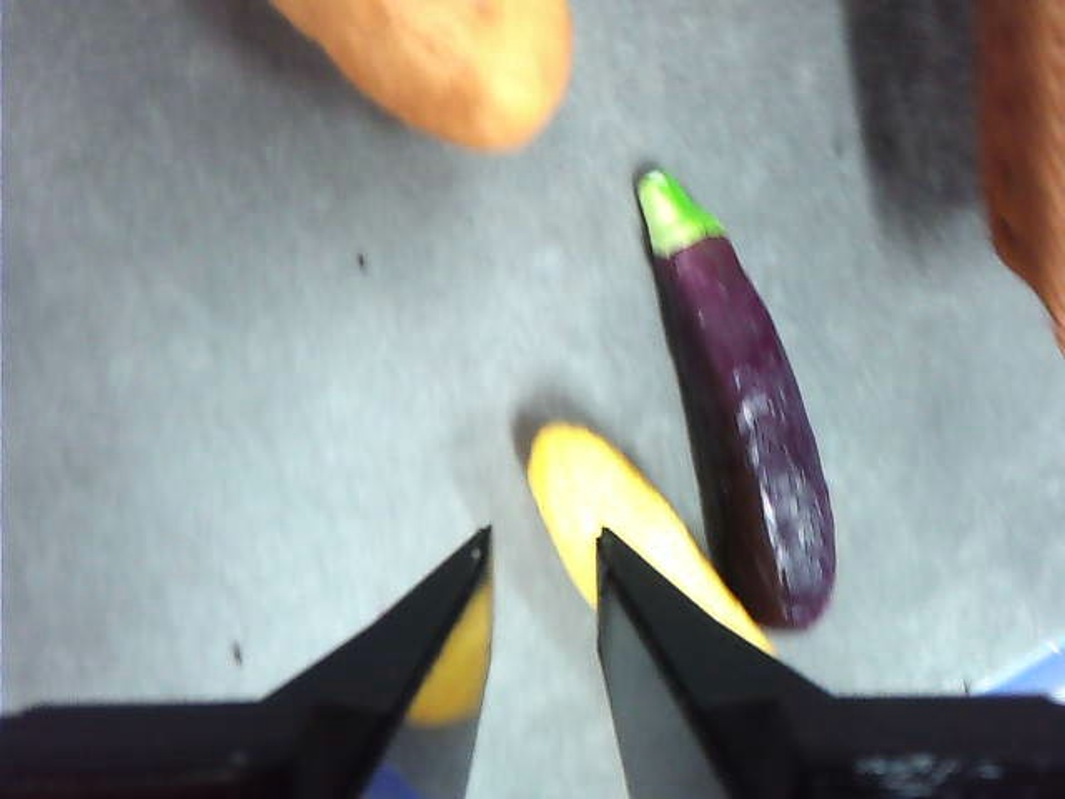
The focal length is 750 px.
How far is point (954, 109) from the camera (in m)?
0.308
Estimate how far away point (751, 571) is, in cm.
26.6
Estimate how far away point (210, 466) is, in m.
0.218
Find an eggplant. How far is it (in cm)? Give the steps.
Location: (762, 491)
Endpoints: (705, 209), (790, 627)
Span in the image = sqrt((790 - 705)**2 + (627 - 209)**2) = 427 px
True span ~ 14.7 cm
Distance = focal length * true span / span in the image = 750 * 14.7 / 427 = 25.8 cm
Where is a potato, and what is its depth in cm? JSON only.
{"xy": [471, 70], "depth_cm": 19.0}
